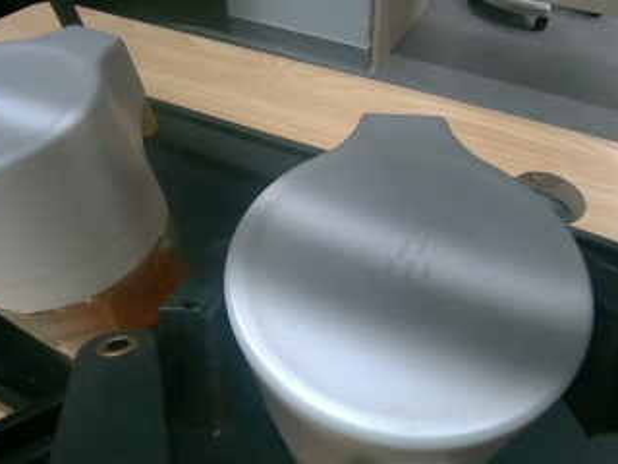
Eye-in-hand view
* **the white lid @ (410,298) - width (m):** 0.06
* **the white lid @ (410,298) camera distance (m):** 0.07
